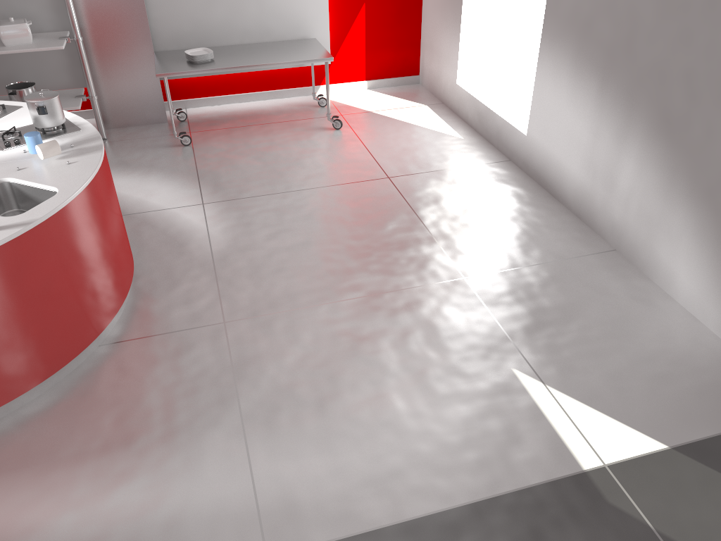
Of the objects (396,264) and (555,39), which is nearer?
(396,264)

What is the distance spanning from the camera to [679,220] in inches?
141

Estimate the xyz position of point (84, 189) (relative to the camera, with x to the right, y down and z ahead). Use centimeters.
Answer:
(-138, -40, 313)

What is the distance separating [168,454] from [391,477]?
1011 mm

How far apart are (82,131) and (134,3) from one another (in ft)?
8.01

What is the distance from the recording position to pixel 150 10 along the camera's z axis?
568cm

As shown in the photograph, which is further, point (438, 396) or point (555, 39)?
point (555, 39)

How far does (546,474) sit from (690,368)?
1.11 metres

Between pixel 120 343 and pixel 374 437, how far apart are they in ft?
5.10

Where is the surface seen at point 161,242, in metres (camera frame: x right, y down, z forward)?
(-1.38, -0.19, 4.33)

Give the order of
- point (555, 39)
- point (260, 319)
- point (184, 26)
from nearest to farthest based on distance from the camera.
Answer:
point (260, 319) → point (555, 39) → point (184, 26)

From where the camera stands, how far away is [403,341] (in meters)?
3.44

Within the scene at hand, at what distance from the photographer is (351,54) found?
22.1ft

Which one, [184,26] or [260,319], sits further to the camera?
[184,26]

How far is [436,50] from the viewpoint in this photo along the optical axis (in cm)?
651

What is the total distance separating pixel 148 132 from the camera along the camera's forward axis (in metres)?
6.00

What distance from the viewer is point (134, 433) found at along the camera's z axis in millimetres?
2928

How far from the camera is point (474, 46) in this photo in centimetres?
601

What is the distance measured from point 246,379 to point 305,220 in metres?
1.65

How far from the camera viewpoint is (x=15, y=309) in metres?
2.84

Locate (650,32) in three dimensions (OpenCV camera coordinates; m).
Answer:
(1.65, -1.35, 3.56)

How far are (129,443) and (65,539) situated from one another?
494mm

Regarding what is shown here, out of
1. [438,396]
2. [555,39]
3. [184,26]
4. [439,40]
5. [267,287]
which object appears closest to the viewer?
[438,396]
